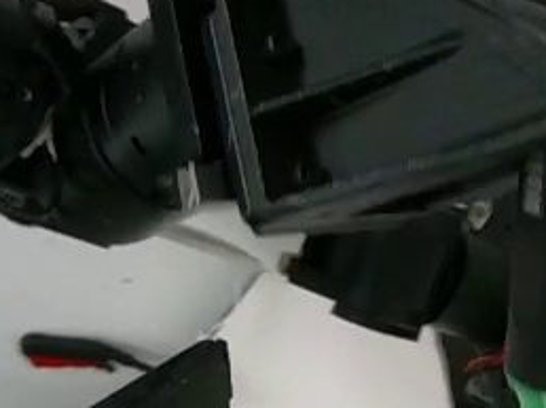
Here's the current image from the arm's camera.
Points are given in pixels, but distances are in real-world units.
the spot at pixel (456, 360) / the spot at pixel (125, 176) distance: 35.2 centimetres
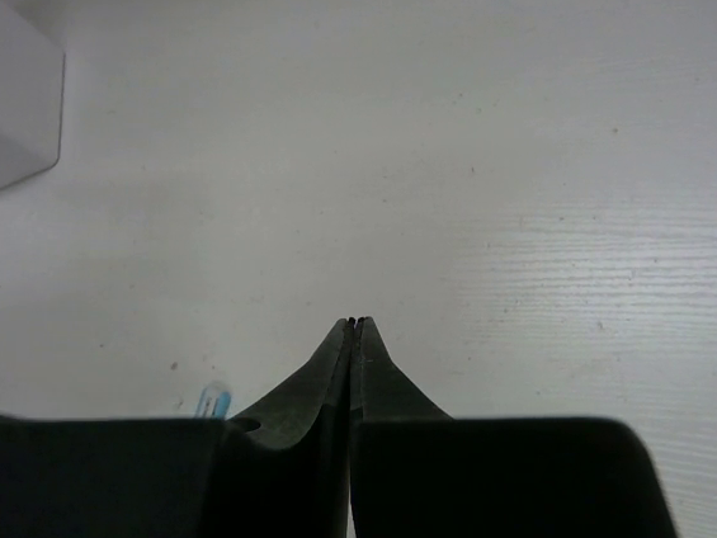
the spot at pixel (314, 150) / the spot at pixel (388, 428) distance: 34.7 centimetres
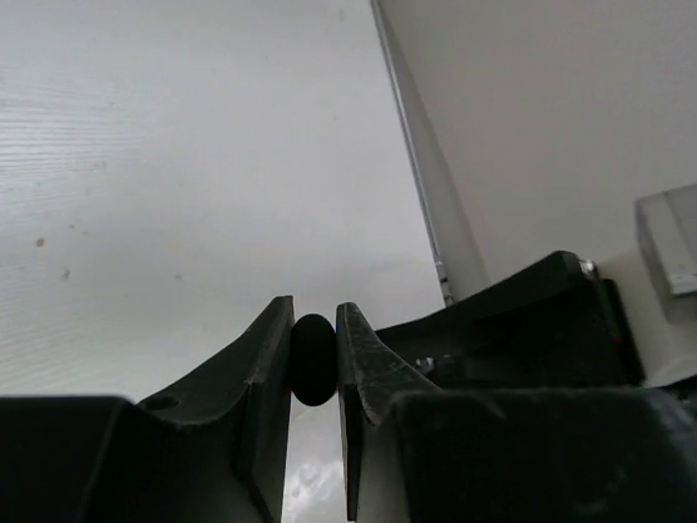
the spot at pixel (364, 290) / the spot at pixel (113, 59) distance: 36.9 centimetres
